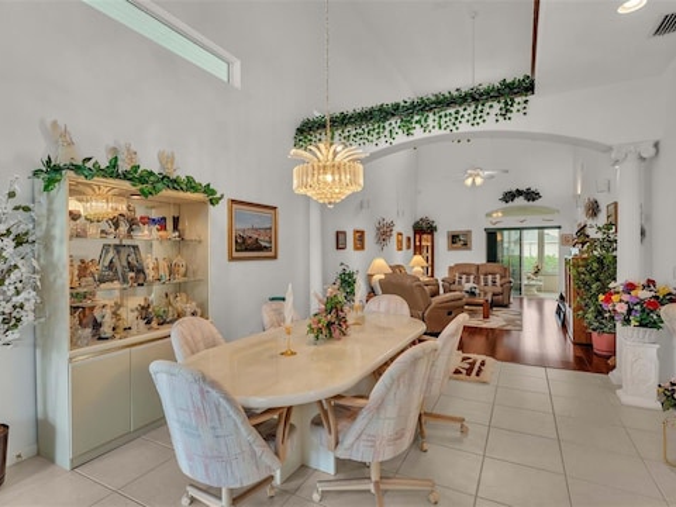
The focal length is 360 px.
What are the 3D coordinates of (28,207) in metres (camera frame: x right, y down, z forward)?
(-1.94, -0.29, 2.20)

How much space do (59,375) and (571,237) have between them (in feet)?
36.0

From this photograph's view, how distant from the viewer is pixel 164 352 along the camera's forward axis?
289 cm

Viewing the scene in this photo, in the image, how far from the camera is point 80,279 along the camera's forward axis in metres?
2.54

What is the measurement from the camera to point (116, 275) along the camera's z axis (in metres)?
2.84

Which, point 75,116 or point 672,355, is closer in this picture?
point 75,116

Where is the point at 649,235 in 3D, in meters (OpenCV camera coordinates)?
(3.25, -0.18, 3.87)

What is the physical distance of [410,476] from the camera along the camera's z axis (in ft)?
7.42

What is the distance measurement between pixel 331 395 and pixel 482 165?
10.9 m

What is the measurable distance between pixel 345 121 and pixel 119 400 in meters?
3.92

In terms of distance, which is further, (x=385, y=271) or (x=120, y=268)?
(x=385, y=271)

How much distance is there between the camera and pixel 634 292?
335 centimetres

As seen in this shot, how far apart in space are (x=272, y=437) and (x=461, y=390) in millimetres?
2276

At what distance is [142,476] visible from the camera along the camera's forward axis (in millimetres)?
2249

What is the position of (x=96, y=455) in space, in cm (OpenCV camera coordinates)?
(-168, 140, 244)

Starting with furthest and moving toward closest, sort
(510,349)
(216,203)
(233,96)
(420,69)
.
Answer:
1. (420,69)
2. (510,349)
3. (233,96)
4. (216,203)

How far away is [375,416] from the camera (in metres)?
1.76

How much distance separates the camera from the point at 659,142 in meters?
3.68

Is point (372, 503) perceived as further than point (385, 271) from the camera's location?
No

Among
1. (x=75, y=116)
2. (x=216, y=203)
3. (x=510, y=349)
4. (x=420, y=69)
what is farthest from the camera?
(x=420, y=69)

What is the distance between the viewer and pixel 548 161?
412 inches

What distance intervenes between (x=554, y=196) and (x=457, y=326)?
9897 mm

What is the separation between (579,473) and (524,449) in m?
0.34
